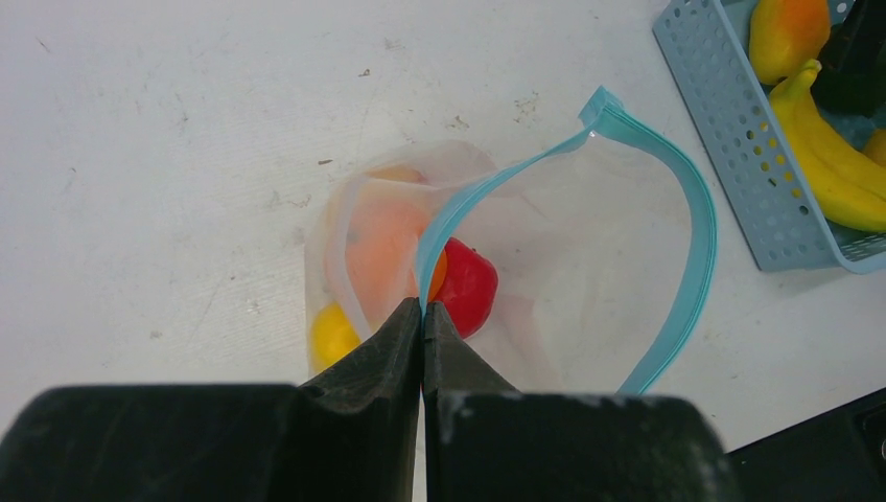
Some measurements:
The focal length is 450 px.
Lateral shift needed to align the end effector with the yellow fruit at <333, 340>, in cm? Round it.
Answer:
7 centimetres left
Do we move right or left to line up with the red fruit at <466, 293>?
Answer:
right
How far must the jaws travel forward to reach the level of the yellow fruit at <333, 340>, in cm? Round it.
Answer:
about 8 centimetres
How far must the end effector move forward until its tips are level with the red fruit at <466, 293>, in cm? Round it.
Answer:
about 9 centimetres
